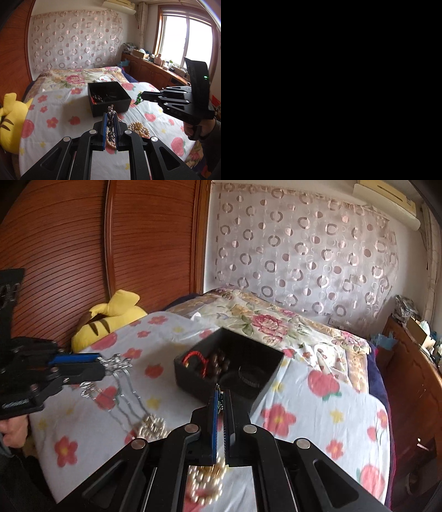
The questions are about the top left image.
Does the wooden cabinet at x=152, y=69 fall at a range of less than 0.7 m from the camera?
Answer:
no
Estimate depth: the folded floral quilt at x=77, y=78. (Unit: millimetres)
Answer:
about 1052 mm
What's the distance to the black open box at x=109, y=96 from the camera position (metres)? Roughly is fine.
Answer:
about 0.33 m
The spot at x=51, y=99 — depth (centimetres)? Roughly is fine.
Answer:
about 30 cm
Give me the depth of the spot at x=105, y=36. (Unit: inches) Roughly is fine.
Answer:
about 68 in
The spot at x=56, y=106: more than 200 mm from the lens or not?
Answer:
yes
